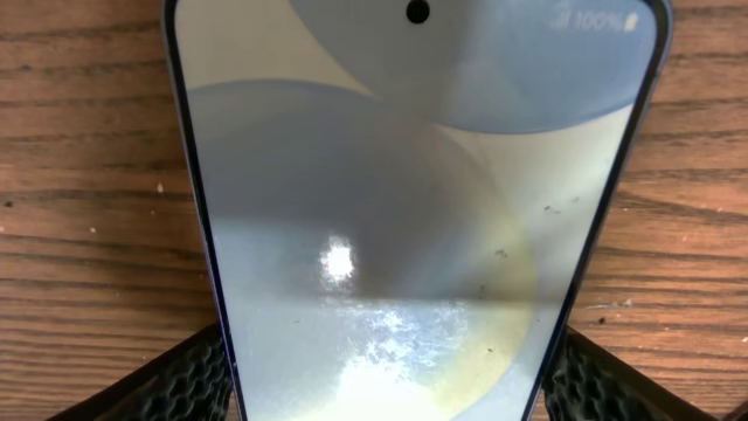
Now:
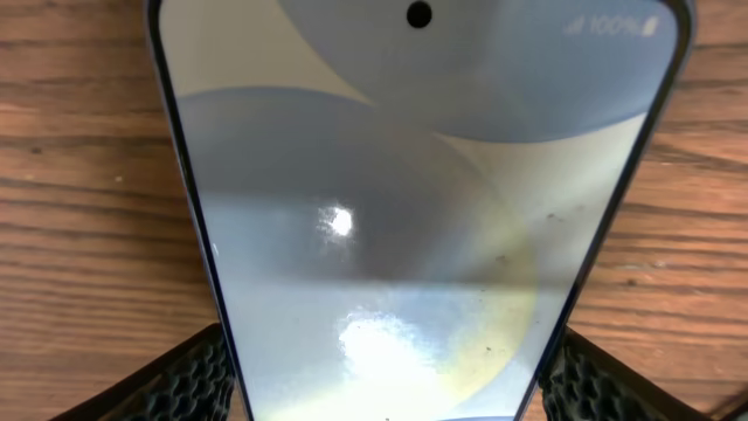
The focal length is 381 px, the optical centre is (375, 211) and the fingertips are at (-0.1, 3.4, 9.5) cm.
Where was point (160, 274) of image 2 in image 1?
[135, 321]
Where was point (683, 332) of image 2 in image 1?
[654, 367]
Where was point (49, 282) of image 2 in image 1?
[21, 331]
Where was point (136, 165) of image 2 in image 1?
[111, 216]
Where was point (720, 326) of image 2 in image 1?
[690, 360]
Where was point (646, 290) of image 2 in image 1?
[617, 327]
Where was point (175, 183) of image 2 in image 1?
[151, 232]
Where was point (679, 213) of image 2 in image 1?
[642, 254]
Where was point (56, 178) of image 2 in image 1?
[28, 230]
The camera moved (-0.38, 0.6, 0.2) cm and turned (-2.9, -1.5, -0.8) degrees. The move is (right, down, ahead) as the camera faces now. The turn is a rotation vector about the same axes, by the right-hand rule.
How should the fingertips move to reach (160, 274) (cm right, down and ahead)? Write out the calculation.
In image 1: (135, 321)
Lens distortion: small
Corrected for the turn = (135, 321) rotated by (2.9, 1.5, 0.8) degrees = (150, 296)
Shift in y = 296 − 274 = 22 px
Pixels from centre = 296 − 211 = 85 px
Depth = (focal length × move down − pixels from centre × move ahead) ÷ shift = (381 × 0.6 − 85 × 0.2) ÷ 22 = (228.6 − 17) ÷ 22 = 211.6 ÷ 22 = 9.6 cm
Right of the camera = (x − centre x) × depth ÷ focal length = (160 − 375) × 9.6 ÷ 381 = -5.4 cm
Down from the camera = (y − centre y) × depth ÷ focal length = (274 − 211) × 9.6 ÷ 381 = 1.6 cm
Offset = (right, down, depth) − fingertips = (-5.4, 1.6, 9.6) − (-0.1, 3.4, 9.5) = (-5.3, -1.8, 0.1) cm
If I closed now, would that point be between the fingertips? no
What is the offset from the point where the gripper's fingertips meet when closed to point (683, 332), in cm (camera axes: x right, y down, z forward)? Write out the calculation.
In image 1: (654, 367)
Lens distortion: small
Corrected for the turn = (654, 367) rotated by (2.9, 1.5, 0.8) degrees = (662, 352)
Shift in x = 662 − 683 = -21 px
Pixels from centre = 662 − 375 = 287 px
Depth = (focal length × move right − pixels from centre × move ahead) ÷ shift = (381 × (-0.38) − 287 × 0.2) ÷ (-21) = (-144.78 − 57.4) ÷ (-21) = -202.18 ÷ (-21) = 9.6 cm
Right of the camera = (x − centre x) × depth ÷ focal length = (683 − 375) × 9.6 ÷ 381 = 7.8 cm
Down from the camera = (y − centre y) × depth ÷ focal length = (332 − 211) × 9.6 ÷ 381 = 3.0 cm
Offset = (right, down, depth) − fingertips = (7.8, 3.0, 9.6) − (-0.1, 3.4, 9.5) = (7.9, -0.4, 0.1) cm
If I closed now, would that point be between the fingertips? no
